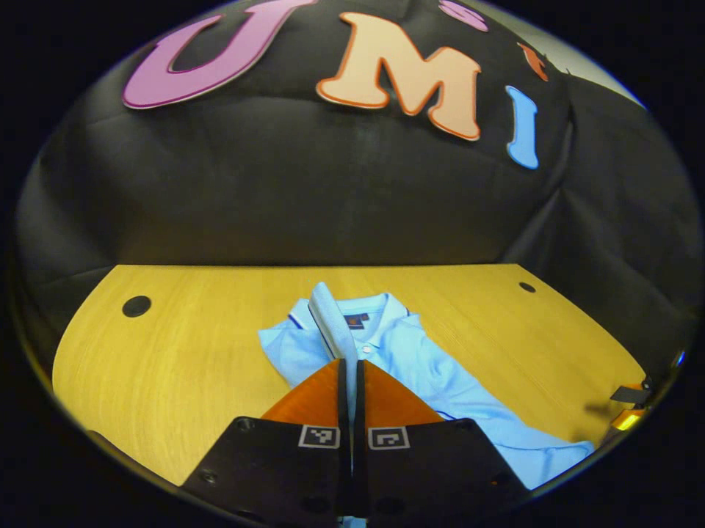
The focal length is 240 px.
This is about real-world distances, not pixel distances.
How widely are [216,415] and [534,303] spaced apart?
59.4 cm

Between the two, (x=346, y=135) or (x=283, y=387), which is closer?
(x=283, y=387)

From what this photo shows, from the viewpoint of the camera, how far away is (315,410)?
0.259ft

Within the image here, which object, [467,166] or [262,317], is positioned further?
[467,166]

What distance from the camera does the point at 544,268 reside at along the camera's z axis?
1.966 ft

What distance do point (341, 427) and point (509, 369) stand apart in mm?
289

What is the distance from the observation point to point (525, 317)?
352mm

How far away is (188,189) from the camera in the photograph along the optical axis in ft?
0.909

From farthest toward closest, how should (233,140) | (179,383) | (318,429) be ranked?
(233,140) > (179,383) > (318,429)

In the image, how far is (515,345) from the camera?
10.97 inches

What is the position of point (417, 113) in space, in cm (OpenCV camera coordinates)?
(10.8, -29.2, 31.0)

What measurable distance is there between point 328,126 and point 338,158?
62 mm

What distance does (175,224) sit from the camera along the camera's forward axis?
11.71 inches

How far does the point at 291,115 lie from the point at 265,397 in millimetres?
399

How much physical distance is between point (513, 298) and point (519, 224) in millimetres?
256

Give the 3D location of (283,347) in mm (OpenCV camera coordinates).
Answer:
(-76, 103, 233)

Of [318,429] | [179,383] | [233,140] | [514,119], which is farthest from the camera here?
[514,119]

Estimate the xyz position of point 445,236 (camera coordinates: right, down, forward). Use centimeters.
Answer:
(19.7, -6.7, 46.8)

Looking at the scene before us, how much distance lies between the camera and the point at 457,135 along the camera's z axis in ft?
1.136

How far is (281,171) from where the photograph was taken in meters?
0.313

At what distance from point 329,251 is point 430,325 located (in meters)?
0.221

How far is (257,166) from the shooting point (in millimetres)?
297
